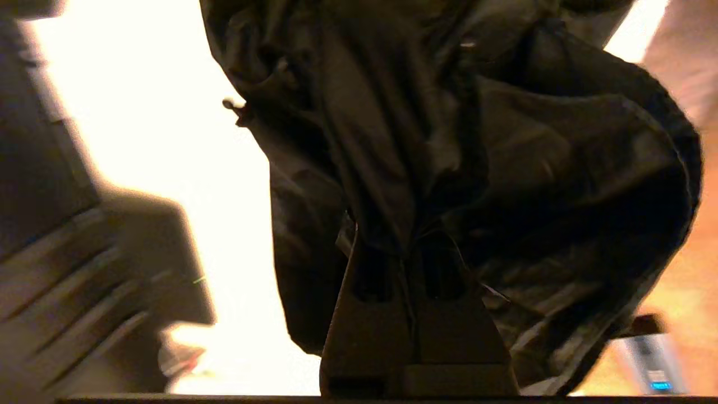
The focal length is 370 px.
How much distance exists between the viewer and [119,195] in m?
0.382

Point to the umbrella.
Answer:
(477, 168)

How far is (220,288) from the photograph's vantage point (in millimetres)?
419

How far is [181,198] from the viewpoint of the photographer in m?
0.362

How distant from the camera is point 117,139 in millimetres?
342
